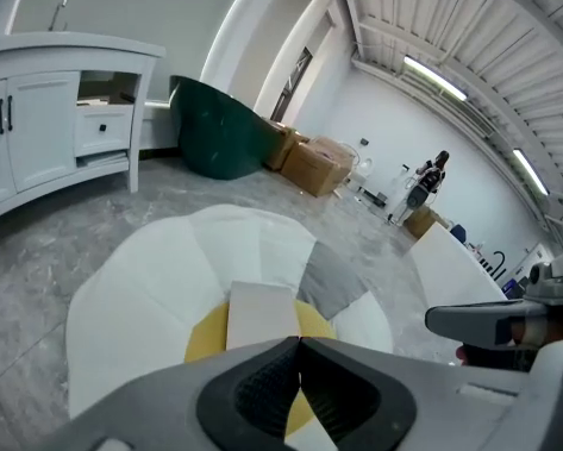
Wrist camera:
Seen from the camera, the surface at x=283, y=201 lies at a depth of 5.3 ft.
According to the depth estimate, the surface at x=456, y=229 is 8.9 ft from the camera.
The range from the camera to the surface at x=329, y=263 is 2.1 ft.
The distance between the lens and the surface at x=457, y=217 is 10.1 ft.
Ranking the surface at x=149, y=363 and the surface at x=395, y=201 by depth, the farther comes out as the surface at x=395, y=201.
